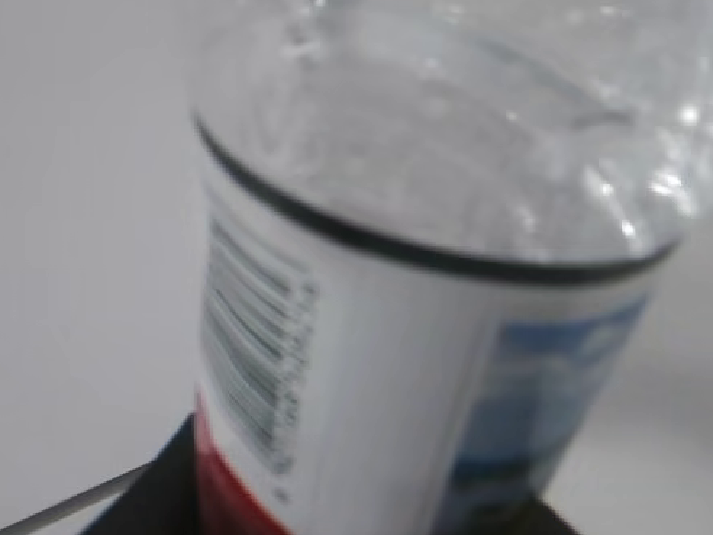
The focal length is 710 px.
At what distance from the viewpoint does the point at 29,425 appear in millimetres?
269

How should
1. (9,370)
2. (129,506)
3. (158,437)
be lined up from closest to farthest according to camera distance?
(129,506) < (9,370) < (158,437)

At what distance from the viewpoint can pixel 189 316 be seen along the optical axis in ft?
1.02

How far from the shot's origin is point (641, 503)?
0.832 ft

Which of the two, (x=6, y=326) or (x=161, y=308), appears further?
(x=161, y=308)

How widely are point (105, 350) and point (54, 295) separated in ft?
0.10

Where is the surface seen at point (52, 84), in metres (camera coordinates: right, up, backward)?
(-0.123, 0.074, -0.283)

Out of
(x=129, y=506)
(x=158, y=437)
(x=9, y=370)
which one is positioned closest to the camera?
(x=129, y=506)

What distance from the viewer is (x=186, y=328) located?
310 millimetres

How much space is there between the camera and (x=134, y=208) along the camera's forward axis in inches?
11.83

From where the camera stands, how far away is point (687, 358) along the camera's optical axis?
224 millimetres

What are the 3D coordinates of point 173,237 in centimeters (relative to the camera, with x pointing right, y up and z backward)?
(-8.1, 1.3, -31.0)

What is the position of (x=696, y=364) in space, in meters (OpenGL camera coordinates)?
(0.102, -0.029, -0.222)

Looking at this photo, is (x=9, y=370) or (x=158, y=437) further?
(x=158, y=437)

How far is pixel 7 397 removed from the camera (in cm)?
26.5

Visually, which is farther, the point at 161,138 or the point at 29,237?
the point at 161,138

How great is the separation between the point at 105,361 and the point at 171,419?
39 millimetres

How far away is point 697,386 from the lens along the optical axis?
8.81 inches

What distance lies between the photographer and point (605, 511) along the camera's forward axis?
0.27 metres

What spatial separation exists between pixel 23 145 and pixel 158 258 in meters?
0.07

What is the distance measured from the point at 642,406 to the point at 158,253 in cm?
19.8

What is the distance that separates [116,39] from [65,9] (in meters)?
0.02

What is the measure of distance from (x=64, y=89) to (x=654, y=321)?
0.24 meters
